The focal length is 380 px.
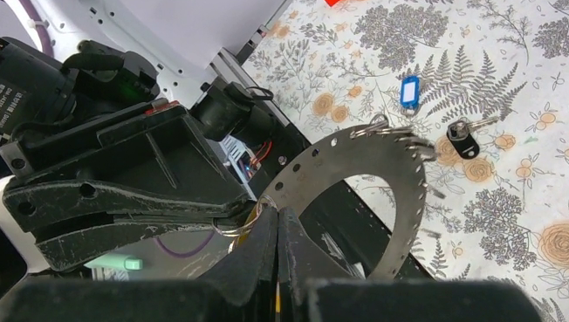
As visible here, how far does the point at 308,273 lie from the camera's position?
81 mm

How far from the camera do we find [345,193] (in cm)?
50.2

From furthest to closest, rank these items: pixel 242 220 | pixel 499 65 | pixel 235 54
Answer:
pixel 235 54 > pixel 499 65 > pixel 242 220

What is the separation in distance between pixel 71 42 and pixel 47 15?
0.046 meters

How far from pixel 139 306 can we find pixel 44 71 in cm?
26.8

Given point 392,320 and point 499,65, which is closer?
point 392,320

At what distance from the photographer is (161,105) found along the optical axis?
216 mm

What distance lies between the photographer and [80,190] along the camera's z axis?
0.595 ft

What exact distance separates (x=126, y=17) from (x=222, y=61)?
356mm

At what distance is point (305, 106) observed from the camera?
0.612 m

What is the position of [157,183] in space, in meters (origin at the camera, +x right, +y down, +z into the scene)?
(-0.063, 0.011, 0.185)

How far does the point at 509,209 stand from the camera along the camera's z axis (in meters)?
0.373

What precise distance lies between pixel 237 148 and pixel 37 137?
45.2 centimetres

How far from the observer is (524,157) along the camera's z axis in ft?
1.253

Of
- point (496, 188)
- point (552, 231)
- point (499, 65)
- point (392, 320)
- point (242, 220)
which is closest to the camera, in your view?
point (392, 320)

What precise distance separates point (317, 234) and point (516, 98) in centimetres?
28.1

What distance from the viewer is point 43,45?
353 millimetres

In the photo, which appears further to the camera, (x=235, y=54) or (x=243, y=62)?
(x=235, y=54)

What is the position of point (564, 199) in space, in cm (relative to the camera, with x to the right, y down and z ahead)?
(25.9, 3.6, 34.7)

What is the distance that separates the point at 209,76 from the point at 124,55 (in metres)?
0.197

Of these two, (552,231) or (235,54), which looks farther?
(235,54)

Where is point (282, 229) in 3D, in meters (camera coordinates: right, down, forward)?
(-0.001, 0.021, 0.115)

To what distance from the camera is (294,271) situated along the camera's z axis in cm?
8.2
